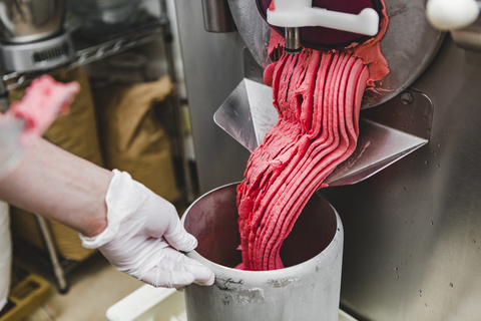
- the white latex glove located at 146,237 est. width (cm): 10.5
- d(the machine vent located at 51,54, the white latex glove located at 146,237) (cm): 77.5
